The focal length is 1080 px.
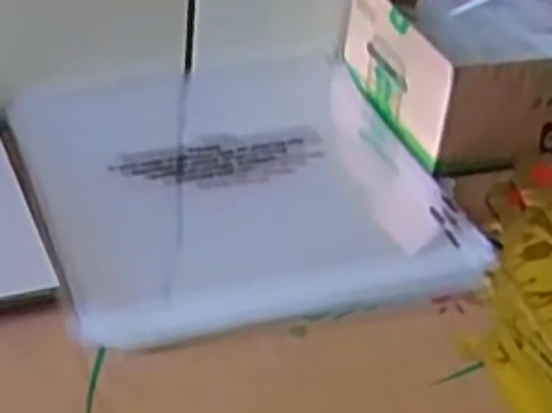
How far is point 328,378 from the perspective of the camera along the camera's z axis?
486 mm

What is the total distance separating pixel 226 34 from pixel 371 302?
0.276 meters

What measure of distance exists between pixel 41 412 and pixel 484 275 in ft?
0.750

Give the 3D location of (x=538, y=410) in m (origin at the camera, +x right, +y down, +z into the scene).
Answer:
(0.117, 0.091, 0.485)

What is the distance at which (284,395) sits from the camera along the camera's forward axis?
47.2cm

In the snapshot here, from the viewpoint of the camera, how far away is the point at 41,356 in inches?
18.72

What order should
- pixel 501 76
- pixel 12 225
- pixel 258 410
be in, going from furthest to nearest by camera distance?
pixel 501 76 > pixel 12 225 > pixel 258 410

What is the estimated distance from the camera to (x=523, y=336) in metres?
0.515

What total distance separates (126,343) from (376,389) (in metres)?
0.114

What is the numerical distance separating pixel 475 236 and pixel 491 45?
12.0cm

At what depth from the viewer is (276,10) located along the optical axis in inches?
29.45

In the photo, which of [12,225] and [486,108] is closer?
[12,225]

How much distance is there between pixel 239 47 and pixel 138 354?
31.5 cm

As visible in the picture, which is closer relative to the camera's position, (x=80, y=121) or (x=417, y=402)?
(x=417, y=402)

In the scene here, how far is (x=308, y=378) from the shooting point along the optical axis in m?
0.483

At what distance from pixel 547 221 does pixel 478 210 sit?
37 millimetres

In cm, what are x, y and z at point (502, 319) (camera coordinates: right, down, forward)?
(10.9, 5.4, 52.3)

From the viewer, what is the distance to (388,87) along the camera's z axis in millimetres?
647

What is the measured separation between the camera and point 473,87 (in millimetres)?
586

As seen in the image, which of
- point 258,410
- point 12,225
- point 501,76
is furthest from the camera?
point 501,76

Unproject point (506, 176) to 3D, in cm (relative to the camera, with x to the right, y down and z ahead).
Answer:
(13.1, -1.7, 61.7)

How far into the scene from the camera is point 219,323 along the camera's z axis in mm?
505

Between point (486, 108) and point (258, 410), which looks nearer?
point (258, 410)
